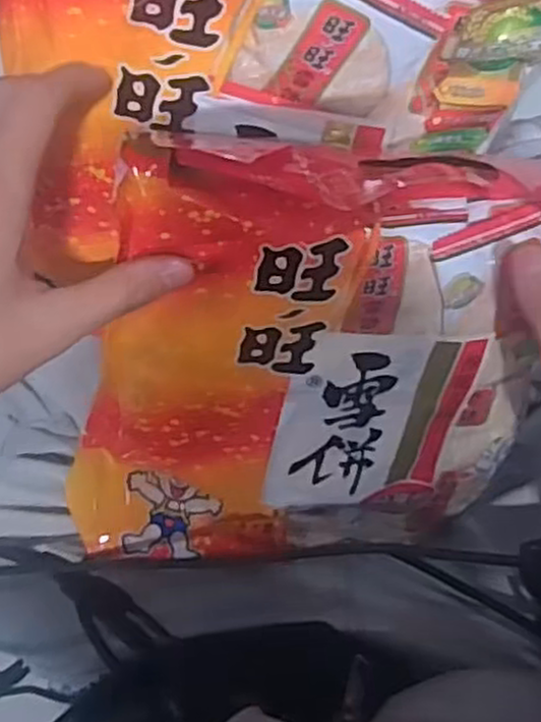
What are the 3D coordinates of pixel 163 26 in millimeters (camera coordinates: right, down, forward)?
(-43, -134, 292)

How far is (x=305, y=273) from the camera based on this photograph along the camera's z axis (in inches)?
12.78

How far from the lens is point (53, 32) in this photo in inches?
11.80

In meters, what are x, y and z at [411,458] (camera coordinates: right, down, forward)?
(0.074, 0.051, 0.420)

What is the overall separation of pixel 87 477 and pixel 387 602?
194mm

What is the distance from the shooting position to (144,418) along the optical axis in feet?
1.24

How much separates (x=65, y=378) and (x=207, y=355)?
0.13 meters

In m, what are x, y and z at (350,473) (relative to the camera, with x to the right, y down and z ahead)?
(0.041, 0.058, 0.414)

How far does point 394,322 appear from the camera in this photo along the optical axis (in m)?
0.35

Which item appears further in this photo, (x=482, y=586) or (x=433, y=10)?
(x=482, y=586)

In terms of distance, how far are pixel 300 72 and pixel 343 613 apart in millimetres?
304

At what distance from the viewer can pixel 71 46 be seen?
0.30 m

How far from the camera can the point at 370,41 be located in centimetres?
31.4

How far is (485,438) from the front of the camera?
0.43 m

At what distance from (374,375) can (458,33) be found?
15.9cm

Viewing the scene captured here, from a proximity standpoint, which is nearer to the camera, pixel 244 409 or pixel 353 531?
pixel 244 409

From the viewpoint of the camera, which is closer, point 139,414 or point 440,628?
point 139,414

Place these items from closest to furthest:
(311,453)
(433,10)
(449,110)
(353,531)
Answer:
(433,10) → (449,110) → (311,453) → (353,531)

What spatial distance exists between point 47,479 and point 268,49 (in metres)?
0.28

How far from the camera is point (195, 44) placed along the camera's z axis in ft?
0.98

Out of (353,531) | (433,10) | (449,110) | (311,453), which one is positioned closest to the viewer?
(433,10)

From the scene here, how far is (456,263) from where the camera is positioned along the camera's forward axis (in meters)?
0.34

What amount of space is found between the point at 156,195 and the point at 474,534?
0.31 m
